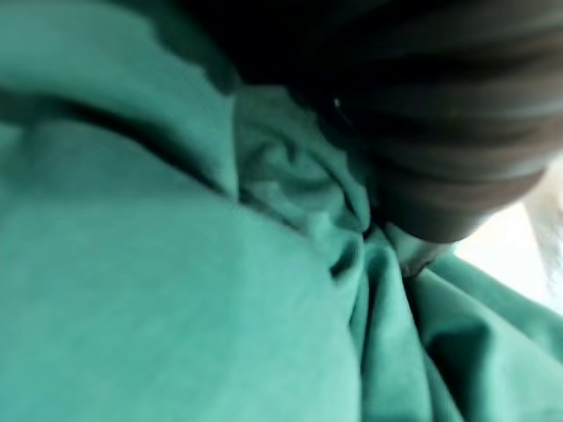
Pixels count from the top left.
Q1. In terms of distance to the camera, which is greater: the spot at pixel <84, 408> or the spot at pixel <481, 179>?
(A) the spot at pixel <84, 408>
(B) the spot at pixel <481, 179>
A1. (B) the spot at pixel <481, 179>

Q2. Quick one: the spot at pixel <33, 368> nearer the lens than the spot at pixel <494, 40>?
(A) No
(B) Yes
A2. (B) Yes

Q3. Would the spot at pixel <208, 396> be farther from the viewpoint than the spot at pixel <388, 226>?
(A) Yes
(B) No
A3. (B) No

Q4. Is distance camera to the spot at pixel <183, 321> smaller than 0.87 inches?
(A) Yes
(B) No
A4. (B) No

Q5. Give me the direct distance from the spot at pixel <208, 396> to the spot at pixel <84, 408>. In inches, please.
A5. 0.7 inches

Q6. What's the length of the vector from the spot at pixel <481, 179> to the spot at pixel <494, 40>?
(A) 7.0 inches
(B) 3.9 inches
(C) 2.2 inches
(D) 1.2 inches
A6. (D) 1.2 inches

